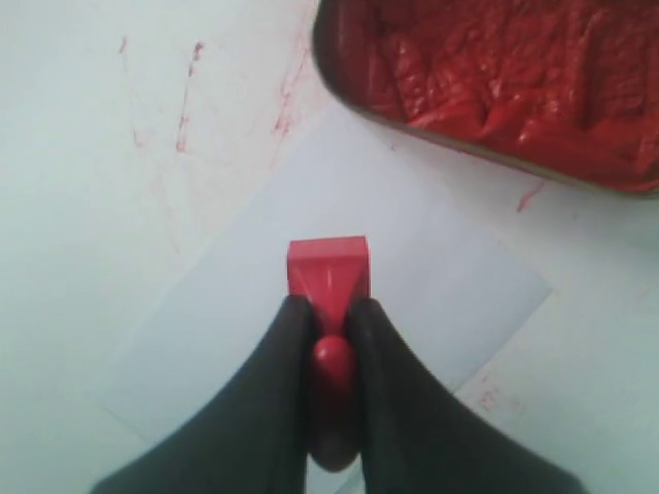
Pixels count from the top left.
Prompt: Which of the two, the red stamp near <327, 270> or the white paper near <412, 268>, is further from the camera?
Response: the white paper

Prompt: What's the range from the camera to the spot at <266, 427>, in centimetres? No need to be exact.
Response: roughly 7cm

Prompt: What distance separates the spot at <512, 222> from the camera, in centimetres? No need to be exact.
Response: roughly 19cm

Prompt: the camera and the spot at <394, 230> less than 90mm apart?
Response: no

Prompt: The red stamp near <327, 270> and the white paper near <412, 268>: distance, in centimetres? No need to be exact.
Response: roughly 8cm

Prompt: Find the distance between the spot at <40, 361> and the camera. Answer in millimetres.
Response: roughly 206mm

